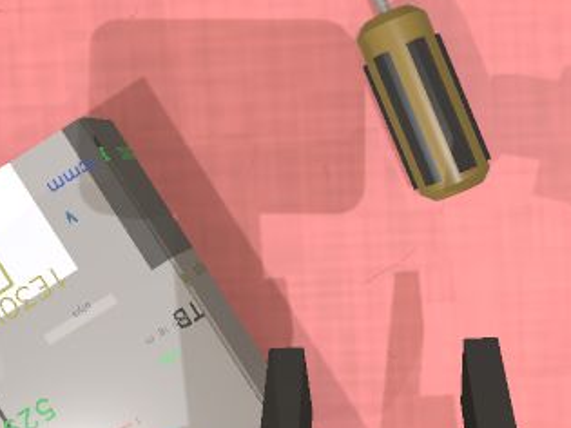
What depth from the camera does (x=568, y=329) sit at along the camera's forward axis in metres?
0.21

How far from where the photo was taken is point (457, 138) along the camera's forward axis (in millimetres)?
193

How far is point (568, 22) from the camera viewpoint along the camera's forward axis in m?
0.21

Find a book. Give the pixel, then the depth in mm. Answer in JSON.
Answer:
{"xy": [51, 419], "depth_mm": 213}

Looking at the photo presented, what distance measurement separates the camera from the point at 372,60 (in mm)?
200

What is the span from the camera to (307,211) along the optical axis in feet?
0.73

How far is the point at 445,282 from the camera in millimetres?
218

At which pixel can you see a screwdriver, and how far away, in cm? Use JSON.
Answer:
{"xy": [408, 68], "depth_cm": 19.4}

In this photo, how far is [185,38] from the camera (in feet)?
0.73
